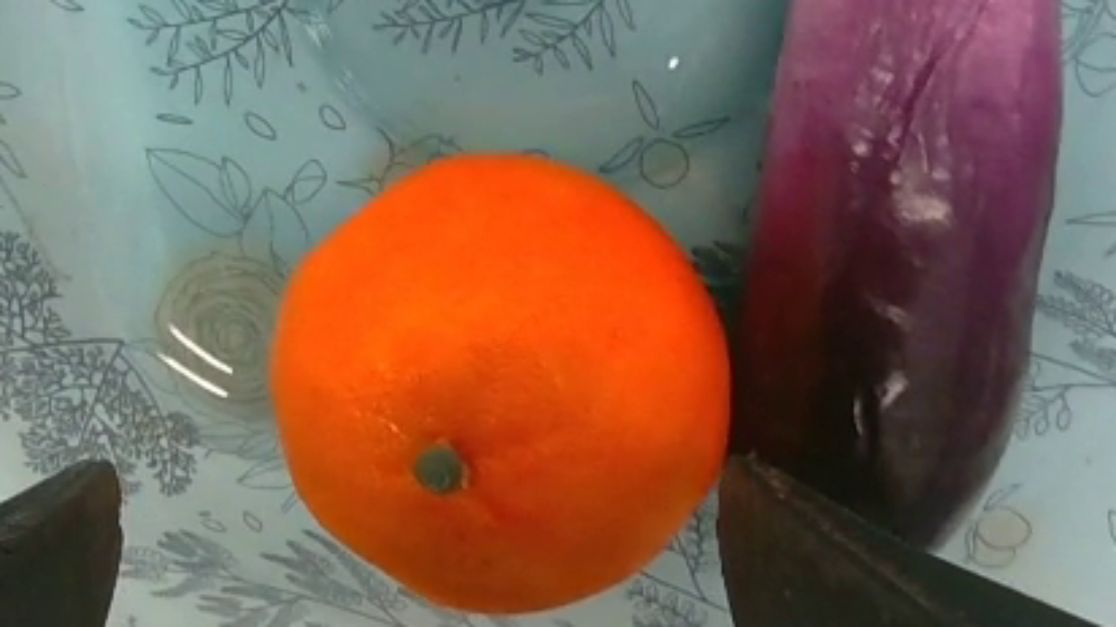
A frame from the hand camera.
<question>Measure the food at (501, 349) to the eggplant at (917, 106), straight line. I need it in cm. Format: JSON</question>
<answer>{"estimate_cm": 6.7}</answer>
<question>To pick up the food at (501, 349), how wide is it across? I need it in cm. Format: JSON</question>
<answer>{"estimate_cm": 6.8}</answer>
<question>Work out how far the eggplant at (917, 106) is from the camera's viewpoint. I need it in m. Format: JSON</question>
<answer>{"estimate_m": 0.146}</answer>
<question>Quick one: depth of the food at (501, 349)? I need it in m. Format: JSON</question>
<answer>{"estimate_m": 0.146}</answer>
